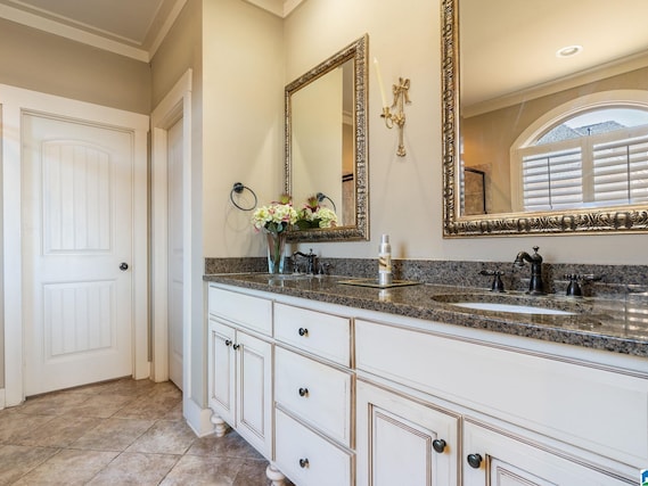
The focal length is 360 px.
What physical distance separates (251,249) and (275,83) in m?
1.10

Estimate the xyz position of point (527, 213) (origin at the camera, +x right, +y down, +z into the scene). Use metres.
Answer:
(0.71, -0.10, 1.26)

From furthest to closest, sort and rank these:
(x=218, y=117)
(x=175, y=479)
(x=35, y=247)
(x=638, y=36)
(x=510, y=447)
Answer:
(x=35, y=247) > (x=218, y=117) > (x=175, y=479) > (x=638, y=36) > (x=510, y=447)

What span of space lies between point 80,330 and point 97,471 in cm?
133

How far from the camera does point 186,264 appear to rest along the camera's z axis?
2152mm

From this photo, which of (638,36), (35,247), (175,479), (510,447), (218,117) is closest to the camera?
(510,447)

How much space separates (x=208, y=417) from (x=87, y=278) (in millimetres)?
1503

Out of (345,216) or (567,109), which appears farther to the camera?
(345,216)

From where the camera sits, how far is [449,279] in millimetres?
1460

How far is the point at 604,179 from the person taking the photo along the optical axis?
112 centimetres

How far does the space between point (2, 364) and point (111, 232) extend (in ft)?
3.56

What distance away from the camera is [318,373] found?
4.09 ft

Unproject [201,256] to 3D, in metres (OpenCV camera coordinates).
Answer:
(-0.70, 0.08, 2.03)

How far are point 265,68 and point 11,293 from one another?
2227mm

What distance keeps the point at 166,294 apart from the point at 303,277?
1477 mm

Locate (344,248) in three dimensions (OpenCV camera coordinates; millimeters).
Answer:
(110, 31, 1951)

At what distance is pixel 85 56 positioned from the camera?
2664mm

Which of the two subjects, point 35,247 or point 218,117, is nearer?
point 218,117

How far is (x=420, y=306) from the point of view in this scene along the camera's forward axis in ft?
3.10

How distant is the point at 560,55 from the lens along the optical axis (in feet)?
3.96

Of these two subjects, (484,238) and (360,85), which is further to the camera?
(360,85)

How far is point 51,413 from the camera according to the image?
2227 mm

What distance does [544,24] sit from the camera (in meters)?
1.24
